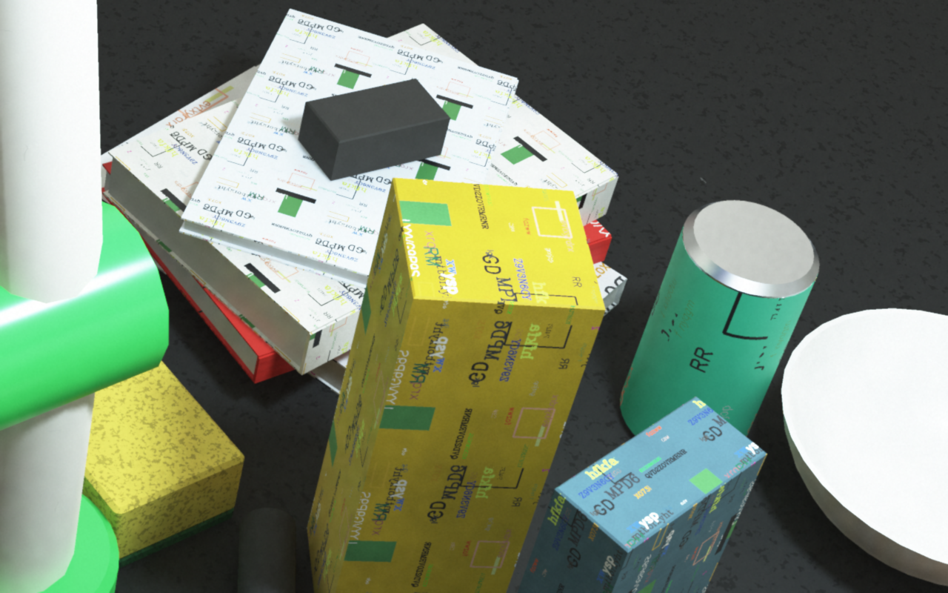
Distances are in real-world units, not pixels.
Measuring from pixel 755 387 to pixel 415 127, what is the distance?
0.678 feet

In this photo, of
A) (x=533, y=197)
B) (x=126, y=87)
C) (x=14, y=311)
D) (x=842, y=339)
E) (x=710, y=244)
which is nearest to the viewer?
(x=14, y=311)

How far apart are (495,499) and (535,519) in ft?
0.455

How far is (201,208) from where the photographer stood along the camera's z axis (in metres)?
0.976

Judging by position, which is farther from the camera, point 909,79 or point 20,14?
point 909,79

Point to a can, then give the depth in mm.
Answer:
(721, 315), 956 mm

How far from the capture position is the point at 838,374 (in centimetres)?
105.5

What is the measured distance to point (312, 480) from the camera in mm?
965

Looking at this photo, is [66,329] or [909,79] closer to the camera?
[66,329]

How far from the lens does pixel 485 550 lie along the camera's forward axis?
2.832 ft

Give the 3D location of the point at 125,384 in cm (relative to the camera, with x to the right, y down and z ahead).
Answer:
(-15.5, 3.9, 92.8)

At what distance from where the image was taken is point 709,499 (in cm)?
76.3

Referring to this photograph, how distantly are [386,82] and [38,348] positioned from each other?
1.261ft

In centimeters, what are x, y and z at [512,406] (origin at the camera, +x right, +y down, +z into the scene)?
(1.5, 4.2, 80.5)

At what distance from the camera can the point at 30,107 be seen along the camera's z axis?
2.273 ft

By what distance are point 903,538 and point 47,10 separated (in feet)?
1.733

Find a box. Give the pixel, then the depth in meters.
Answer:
(454, 388), 0.793 meters

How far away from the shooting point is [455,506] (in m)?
0.841

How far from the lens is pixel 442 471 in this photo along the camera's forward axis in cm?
82.5
